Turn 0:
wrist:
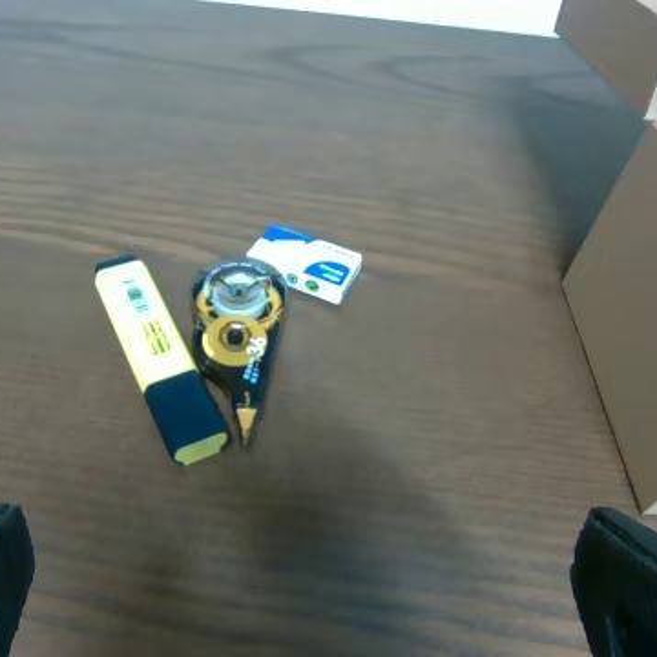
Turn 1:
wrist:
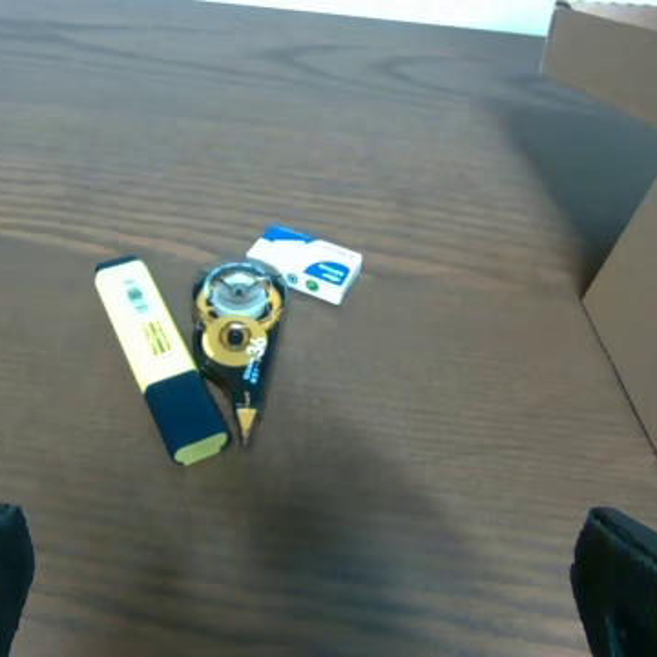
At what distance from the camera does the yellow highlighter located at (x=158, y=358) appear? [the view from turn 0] 0.25 m
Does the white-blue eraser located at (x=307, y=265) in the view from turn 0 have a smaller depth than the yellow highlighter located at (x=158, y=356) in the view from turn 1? no
